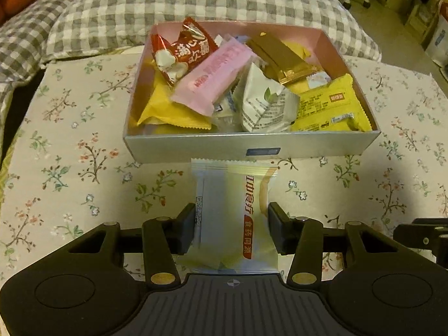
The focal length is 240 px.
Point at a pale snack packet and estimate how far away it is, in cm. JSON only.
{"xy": [270, 107], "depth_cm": 19.8}
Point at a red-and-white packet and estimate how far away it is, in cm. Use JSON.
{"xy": [175, 59], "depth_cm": 19.7}
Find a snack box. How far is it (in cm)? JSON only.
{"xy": [148, 146], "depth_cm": 20.6}
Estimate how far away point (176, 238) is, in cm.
9.7
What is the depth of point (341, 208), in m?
0.221
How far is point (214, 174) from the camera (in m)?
0.159
